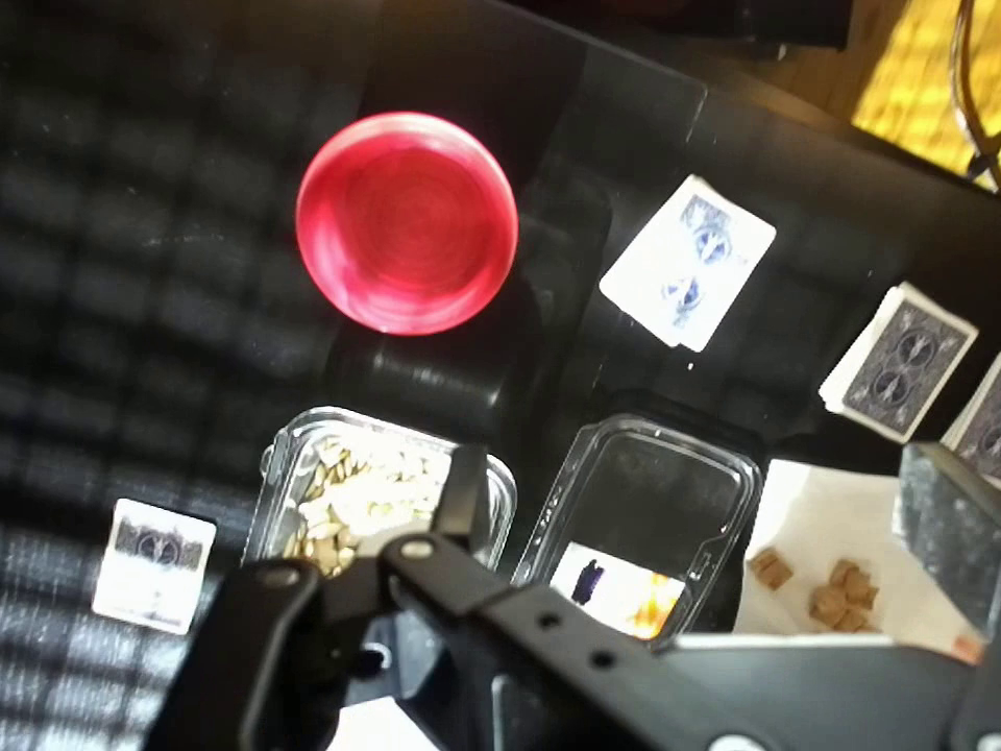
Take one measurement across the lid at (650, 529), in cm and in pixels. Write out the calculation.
Physical size ≈ 13.6 cm
Opposite edges: (553, 485), (725, 563)
Size in the image = √((725 − 553)² + (563 − 485)²) = 189 px
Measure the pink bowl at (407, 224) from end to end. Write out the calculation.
Physical size ≈ 12.5 cm
Opposite edges: (326, 142), (487, 304)
Size in the image = √((487 − 326)² + (304 − 142)²) = 228 px
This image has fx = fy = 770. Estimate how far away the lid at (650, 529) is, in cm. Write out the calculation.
Depth = focal length × physical size ÷ size in the image = 770 × 13.6 ÷ 189 = 55.4 cm
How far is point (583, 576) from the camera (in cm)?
54.3
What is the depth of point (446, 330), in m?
0.491
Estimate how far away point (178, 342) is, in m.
0.488
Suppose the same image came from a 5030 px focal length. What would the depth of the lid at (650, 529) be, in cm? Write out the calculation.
Depth = focal length × physical size ÷ size in the image = 5030 × 13.6 ÷ 189 = 361.9 cm
